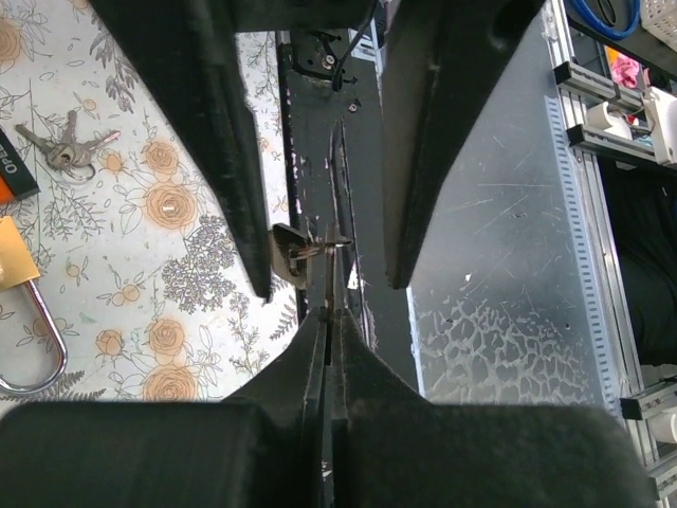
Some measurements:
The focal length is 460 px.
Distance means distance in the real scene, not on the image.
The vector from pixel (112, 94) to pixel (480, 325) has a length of 442mm.
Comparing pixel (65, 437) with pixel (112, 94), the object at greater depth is pixel (112, 94).
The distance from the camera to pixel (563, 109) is 747mm.
